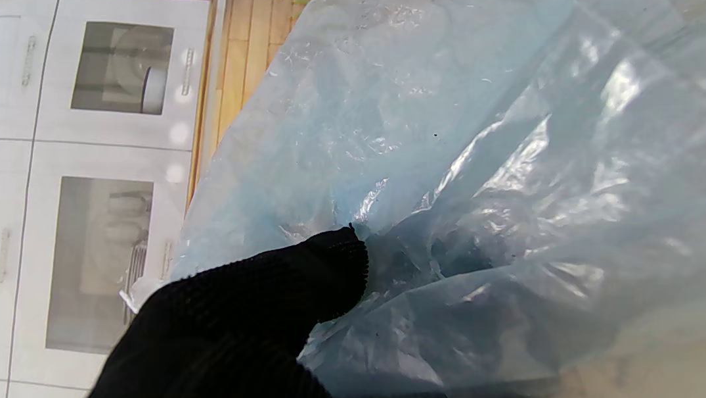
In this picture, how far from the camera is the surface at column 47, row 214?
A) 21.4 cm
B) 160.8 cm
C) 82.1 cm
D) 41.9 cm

D) 41.9 cm

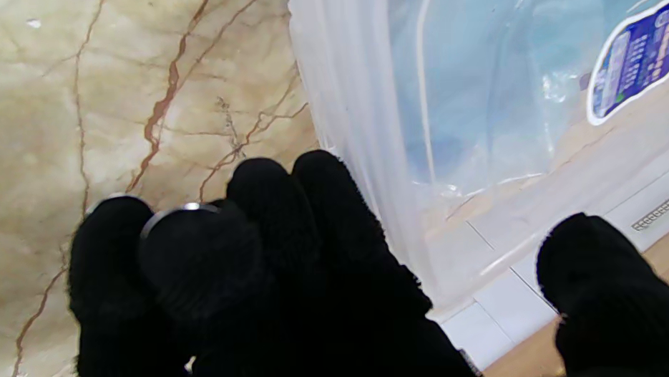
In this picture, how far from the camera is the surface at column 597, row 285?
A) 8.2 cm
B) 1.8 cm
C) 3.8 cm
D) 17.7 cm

A) 8.2 cm

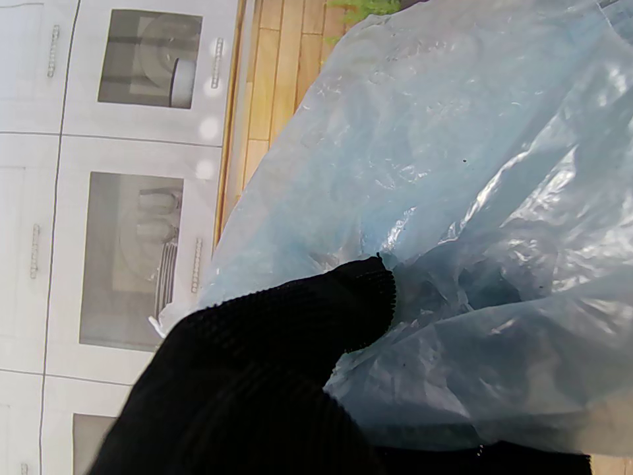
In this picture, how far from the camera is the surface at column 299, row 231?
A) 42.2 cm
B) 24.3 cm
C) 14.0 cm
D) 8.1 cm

C) 14.0 cm

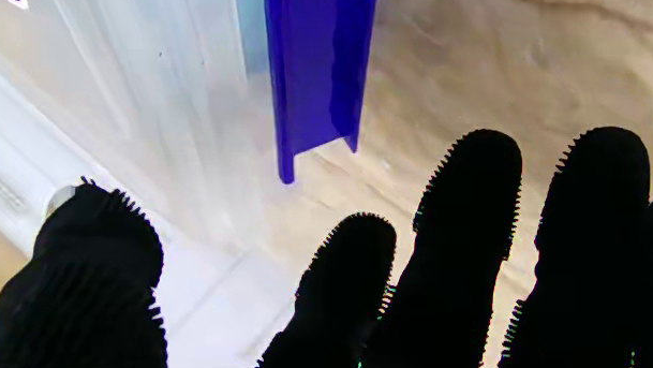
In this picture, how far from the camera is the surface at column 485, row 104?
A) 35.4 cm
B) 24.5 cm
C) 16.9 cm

C) 16.9 cm

